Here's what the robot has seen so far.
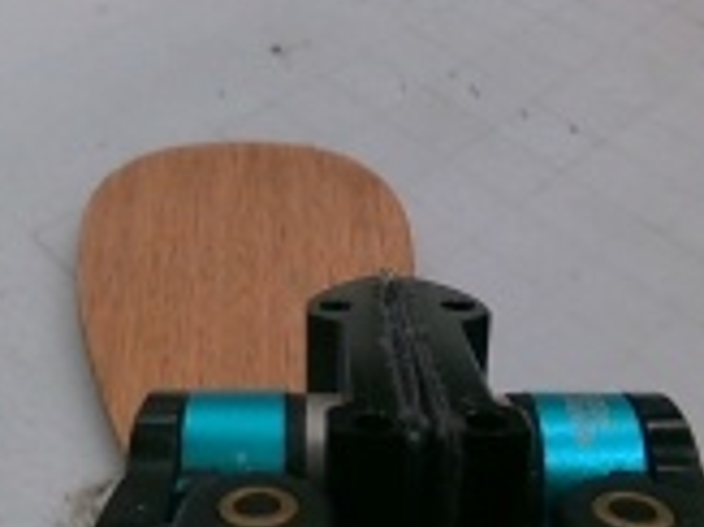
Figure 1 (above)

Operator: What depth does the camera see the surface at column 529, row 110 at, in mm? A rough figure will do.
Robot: 273
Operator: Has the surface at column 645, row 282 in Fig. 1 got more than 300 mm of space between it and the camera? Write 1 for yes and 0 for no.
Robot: 0
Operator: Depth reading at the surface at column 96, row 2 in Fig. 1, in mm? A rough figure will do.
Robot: 291
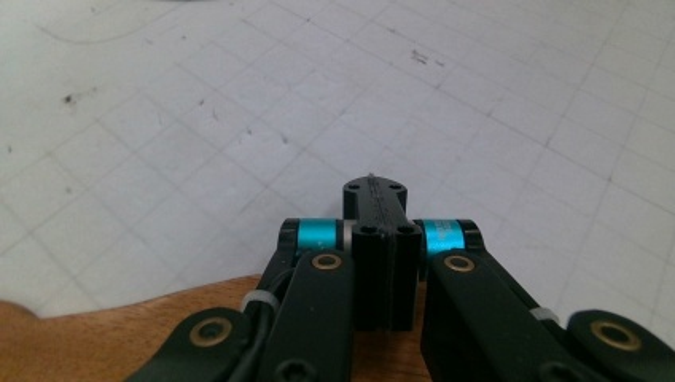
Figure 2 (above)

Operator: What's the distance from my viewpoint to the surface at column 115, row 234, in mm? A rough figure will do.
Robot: 108
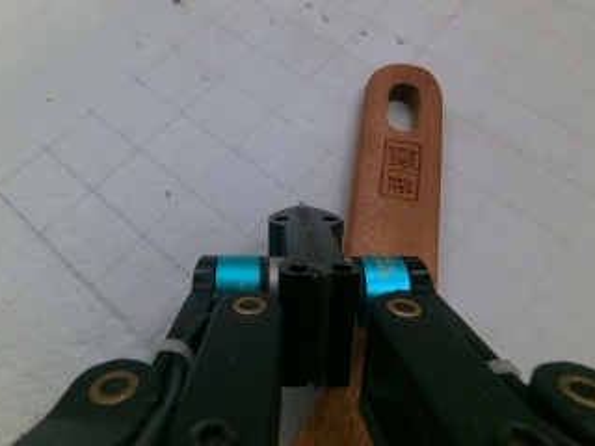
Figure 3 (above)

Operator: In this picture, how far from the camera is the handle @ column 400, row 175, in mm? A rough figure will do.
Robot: 119
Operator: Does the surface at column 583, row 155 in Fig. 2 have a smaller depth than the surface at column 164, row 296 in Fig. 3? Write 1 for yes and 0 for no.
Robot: 0
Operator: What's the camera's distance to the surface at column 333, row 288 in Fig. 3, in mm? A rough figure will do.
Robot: 74
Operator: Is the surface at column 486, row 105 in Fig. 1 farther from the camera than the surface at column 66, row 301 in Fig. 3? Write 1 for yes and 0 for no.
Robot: 1
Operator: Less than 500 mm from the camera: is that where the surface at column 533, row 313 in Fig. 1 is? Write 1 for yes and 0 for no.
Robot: 1
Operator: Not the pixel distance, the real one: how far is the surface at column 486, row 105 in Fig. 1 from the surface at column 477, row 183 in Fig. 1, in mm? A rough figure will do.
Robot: 35
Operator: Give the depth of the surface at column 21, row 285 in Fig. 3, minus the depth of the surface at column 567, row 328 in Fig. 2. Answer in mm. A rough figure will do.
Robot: 49
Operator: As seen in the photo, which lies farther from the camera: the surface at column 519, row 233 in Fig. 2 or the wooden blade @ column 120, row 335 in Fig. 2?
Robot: surface at column 519, row 233 in Fig. 2
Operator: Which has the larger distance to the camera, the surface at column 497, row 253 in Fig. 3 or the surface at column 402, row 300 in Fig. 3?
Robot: surface at column 497, row 253 in Fig. 3
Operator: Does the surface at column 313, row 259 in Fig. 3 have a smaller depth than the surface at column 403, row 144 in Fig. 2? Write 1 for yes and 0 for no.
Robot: 1
